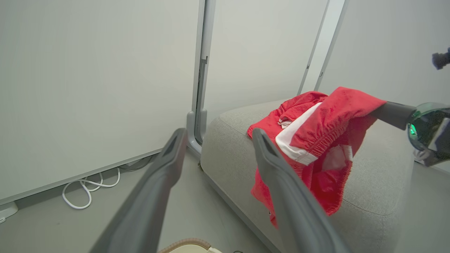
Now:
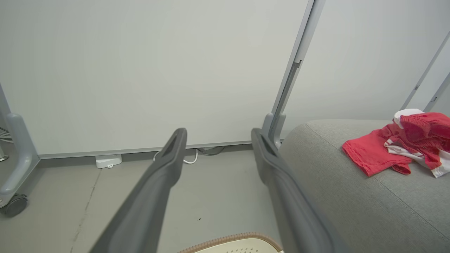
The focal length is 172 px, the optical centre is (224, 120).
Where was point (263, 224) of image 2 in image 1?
[200, 223]
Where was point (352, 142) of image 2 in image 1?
[253, 126]
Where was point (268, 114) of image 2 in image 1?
[189, 112]
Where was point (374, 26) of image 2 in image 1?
[264, 19]
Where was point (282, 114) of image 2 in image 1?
[202, 110]
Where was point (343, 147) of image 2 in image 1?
[247, 132]
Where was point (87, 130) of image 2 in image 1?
out of view
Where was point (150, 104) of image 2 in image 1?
[34, 131]
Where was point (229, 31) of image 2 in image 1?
[118, 32]
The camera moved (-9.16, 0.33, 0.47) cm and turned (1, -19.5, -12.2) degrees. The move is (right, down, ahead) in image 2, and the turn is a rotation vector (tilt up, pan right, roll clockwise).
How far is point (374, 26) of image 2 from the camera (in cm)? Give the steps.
Same point in image 1: (264, 19)
Lens distortion: too large to triangulate
Depth ≈ 76.1 cm
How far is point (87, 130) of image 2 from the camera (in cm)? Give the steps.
Same point in image 1: out of view, so can't triangulate
Depth ≈ 59.4 cm
